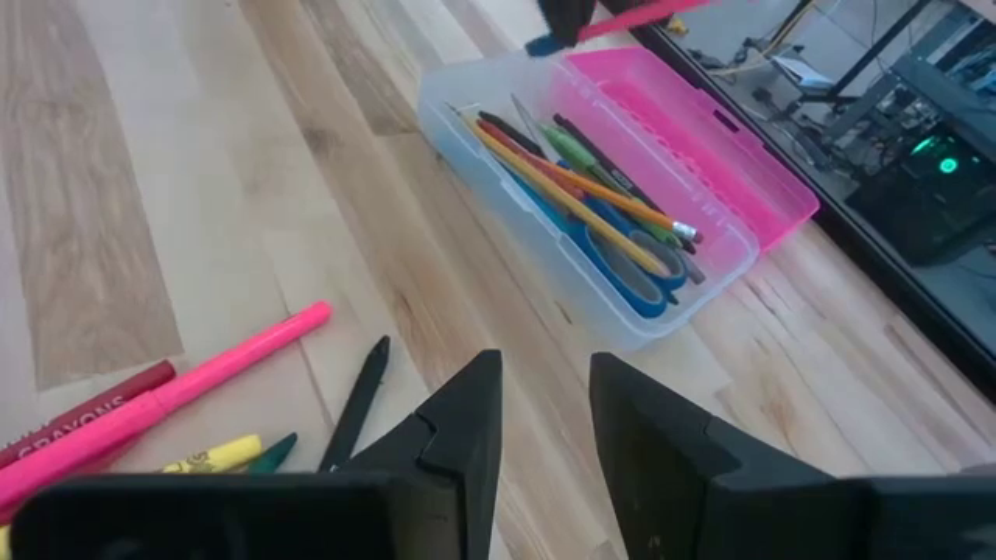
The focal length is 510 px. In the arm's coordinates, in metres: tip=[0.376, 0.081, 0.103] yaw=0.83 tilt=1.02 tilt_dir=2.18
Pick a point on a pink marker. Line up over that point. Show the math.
Pink marker: at (105, 434)
Where the gripper would land: (422, 497)
Error right in the picture: about -0.114 m
Error up in the picture: about 0.009 m
Picture right, in the arm's axes = (cos(yaw), sin(yaw)) = (cos(0.83), sin(0.83)) = (0.675, 0.738)
Picture up, in the arm's axes = (-sin(yaw), cos(yaw)) = (-0.738, 0.675)
Move = error right * picture right + error up * picture up = -0.114 * (0.675, 0.738) + 0.009 * (-0.738, 0.675) = (-0.084, -0.078) m
Goal = tip + move = (0.376, 0.081) + (-0.084, -0.078) = (0.292, 0.003) m
Length of the move = sqrt((-0.084)^2 + (-0.078)^2) = 0.115 m
Lined up before moving (within 0.02 m)? 0.115 >= 0.02, so no
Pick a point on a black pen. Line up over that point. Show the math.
Black pen: at (354, 403)
Where the gripper would land: (422, 497)
Error right in the picture: about -0.034 m
Error up in the picture: about 0.033 m
Picture right, in the arm's axes = (cos(yaw), sin(yaw)) = (cos(0.83), sin(0.83)) = (0.675, 0.738)
Picture up, in the arm's axes = (-sin(yaw), cos(yaw)) = (-0.738, 0.675)
Move = error right * picture right + error up * picture up = -0.034 * (0.675, 0.738) + 0.033 * (-0.738, 0.675) = (-0.047, -0.003) m
Goal = tip + move = (0.376, 0.081) + (-0.047, -0.003) = (0.329, 0.078) m
Length of the move = sqrt((-0.047)^2 + (-0.003)^2) = 0.047 m
Lined up before moving (within 0.02 m)? 0.047 >= 0.02, so no
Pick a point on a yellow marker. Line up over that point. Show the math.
Yellow marker: at (223, 458)
Where the gripper would land: (422, 497)
Error right in the picture: about -0.075 m
Error up in the picture: about 0.005 m
Picture right, in the arm's axes = (cos(yaw), sin(yaw)) = (cos(0.83), sin(0.83)) = (0.675, 0.738)
Picture up, in the arm's axes = (-sin(yaw), cos(yaw)) = (-0.738, 0.675)
Move = error right * picture right + error up * picture up = -0.075 * (0.675, 0.738) + 0.005 * (-0.738, 0.675) = (-0.054, -0.052) m
Goal = tip + move = (0.376, 0.081) + (-0.054, -0.052) = (0.322, 0.029) m
Length of the move = sqrt((-0.054)^2 + (-0.052)^2) = 0.075 m
Lined up before moving (within 0.02 m)? 0.075 >= 0.02, so no
